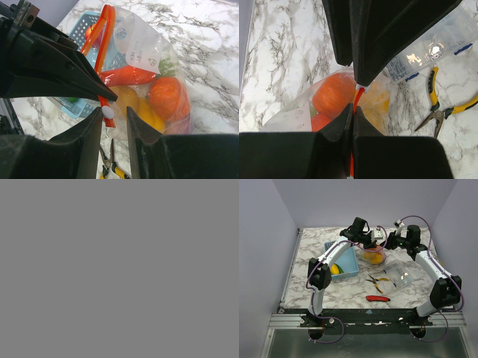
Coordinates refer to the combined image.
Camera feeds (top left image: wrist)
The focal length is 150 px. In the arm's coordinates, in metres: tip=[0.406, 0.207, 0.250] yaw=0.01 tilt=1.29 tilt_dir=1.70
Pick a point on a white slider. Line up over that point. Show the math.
White slider: at (107, 112)
Going straight down, the gripper lands at: (155, 133)
Gap right in the picture ≈ -0.009 m
Gap up in the picture ≈ -0.001 m
Picture right, in the arm's axes = (cos(yaw), sin(yaw)) = (cos(0.01), sin(0.01)) = (1.000, 0.010)
Picture up, in the arm's axes = (-sin(yaw), cos(yaw)) = (-0.010, 1.000)
Move = gap right * picture right + gap up * picture up = -0.009 * (1.000, 0.010) + (-0.001) * (-0.010, 1.000) = (-0.009, -0.001) m
Target = tip + move = (0.406, 0.207) + (-0.009, -0.001) = (0.397, 0.206) m
Length of the move = sqrt((-0.009)^2 + (-0.001)^2) = 0.009 m
Lined up to begin with (within 0.02 m)? 0.009 < 0.02, so yes
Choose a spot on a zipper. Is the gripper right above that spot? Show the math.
Zipper: at (107, 32)
Going straight down, the gripper lands at: (155, 133)
Gap right in the picture ≈ -0.008 m
Gap up in the picture ≈ 0.102 m
Picture right, in the arm's axes = (cos(yaw), sin(yaw)) = (cos(0.01), sin(0.01)) = (1.000, 0.010)
Picture up, in the arm's axes = (-sin(yaw), cos(yaw)) = (-0.010, 1.000)
Move = gap right * picture right + gap up * picture up = -0.008 * (1.000, 0.010) + 0.102 * (-0.010, 1.000) = (-0.009, 0.102) m
Target = tip + move = (0.406, 0.207) + (-0.009, 0.102) = (0.397, 0.309) m
Length of the move = sqrt((-0.009)^2 + 0.102^2) = 0.102 m
Lined up (within 0.02 m)? 0.102 >= 0.02, so no
